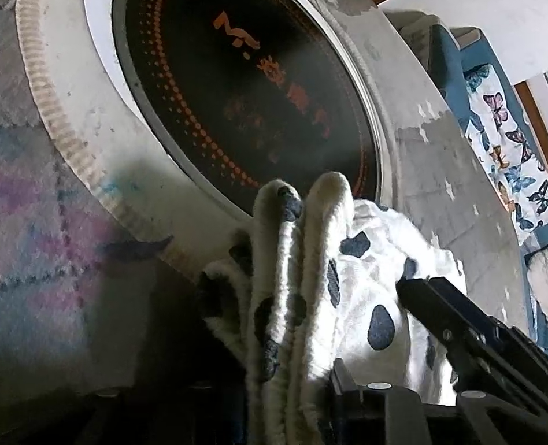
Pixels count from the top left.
[INFO] proximity winner pixel (416, 104) vs pixel (378, 171): pixel (378, 171)
[INFO] measured depth of pixel (203, 113): 21 centimetres
[INFO] range to pixel (26, 173): 13 centimetres
[INFO] point-to-point distance pixel (203, 113)–pixel (26, 173): 10 centimetres
